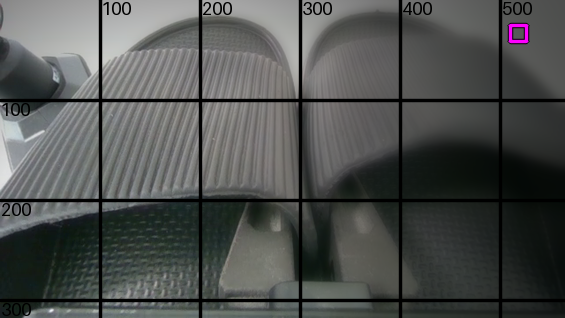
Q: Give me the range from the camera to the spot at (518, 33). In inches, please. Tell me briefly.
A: I'd estimate 14.7 inches.
